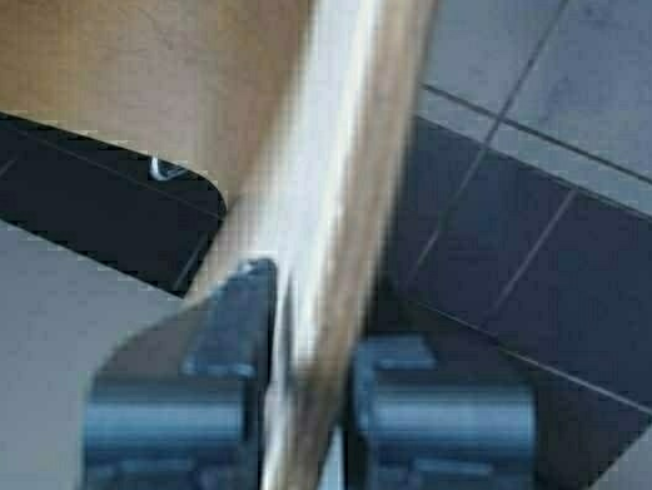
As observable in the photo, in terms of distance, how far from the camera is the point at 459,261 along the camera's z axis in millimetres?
1124

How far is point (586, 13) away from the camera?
2.933 feet

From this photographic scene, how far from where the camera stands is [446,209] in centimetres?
108.3

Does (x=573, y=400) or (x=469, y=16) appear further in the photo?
(x=573, y=400)

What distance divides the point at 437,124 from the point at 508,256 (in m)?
0.217

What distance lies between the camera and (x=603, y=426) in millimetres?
1239

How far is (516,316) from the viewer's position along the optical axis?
1.160 metres

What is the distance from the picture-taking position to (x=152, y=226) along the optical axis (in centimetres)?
118.9

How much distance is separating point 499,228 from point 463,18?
29.3 centimetres

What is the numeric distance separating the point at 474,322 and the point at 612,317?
7.56 inches

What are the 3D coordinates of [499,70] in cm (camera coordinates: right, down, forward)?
(20.6, -20.6, 95.1)

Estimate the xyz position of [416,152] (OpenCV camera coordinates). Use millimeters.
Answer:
(115, -119, 1036)

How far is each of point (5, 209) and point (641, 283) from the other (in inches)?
36.66

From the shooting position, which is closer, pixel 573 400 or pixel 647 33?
pixel 647 33

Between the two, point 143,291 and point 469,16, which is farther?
point 143,291

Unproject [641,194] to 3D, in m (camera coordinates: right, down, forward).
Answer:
(0.395, -0.063, 1.007)

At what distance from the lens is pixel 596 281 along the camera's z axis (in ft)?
3.596

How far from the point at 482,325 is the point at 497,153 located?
0.947ft

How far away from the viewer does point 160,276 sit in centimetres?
124.6

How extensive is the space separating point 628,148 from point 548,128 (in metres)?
0.099

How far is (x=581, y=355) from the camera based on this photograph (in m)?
1.177
